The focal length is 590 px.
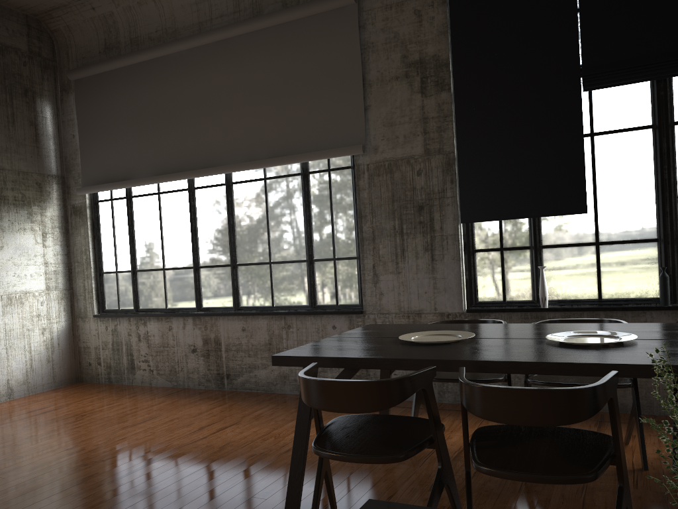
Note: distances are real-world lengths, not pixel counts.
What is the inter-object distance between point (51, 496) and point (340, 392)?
2.67m

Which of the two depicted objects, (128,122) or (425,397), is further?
(128,122)

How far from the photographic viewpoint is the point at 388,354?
358 centimetres

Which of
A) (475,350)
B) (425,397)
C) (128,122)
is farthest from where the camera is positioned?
(128,122)

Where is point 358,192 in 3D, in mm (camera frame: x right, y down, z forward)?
(219, -905, 6571)

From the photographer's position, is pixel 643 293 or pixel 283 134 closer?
pixel 643 293

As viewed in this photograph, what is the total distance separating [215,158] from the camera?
7361 millimetres

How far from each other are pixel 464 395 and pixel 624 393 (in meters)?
3.43

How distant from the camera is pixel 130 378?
8255 mm

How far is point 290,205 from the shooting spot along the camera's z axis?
7082mm

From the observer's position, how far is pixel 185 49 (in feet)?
24.4

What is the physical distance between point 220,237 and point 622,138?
4.74 meters

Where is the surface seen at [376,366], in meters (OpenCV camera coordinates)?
(0.22, 0.56, 3.49)

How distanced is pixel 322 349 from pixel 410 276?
2.61 meters

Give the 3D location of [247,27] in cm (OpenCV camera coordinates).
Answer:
(-107, -290, 693)

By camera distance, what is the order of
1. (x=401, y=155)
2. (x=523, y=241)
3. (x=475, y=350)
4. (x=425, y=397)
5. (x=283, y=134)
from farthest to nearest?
(x=283, y=134), (x=401, y=155), (x=523, y=241), (x=475, y=350), (x=425, y=397)

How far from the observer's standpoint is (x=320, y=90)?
21.9 feet

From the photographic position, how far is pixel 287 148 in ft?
22.6

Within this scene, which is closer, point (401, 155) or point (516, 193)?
point (516, 193)

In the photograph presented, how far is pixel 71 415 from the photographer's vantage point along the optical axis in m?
6.70

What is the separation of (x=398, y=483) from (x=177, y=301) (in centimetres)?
475

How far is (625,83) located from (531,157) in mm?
1021

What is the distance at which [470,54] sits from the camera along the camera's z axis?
5.97m
